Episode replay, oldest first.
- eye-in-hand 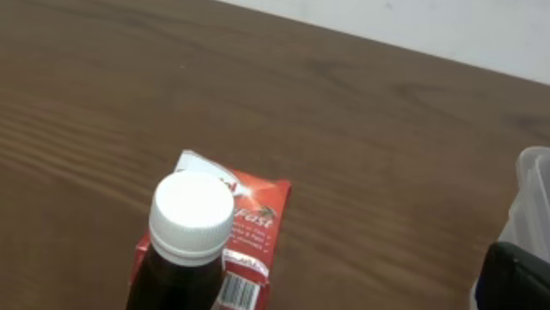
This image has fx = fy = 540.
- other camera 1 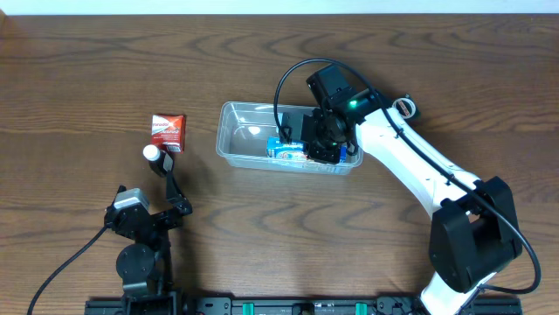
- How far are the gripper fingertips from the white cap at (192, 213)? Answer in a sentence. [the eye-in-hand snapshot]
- Measured at the fingertips, my distance to the white cap at (192, 213) is 9.4 centimetres.
